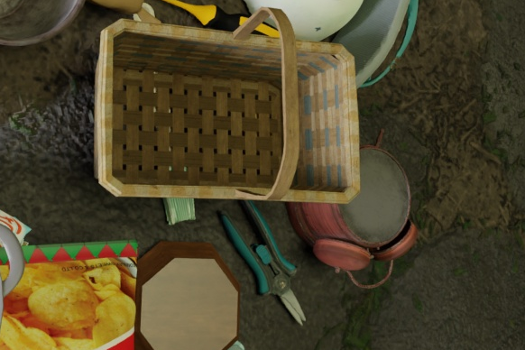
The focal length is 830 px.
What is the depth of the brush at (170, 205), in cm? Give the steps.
Opposite edges: (141, 6), (183, 221)
Physical size parallel to the image plane ≈ 21.3 cm
Size in pixels = √((183 − 141)² + (221 − 6)²) = 219 px
Depth = focal length × physical size / size in pixels = 830 × 21.3 / 219 = 80.7 cm
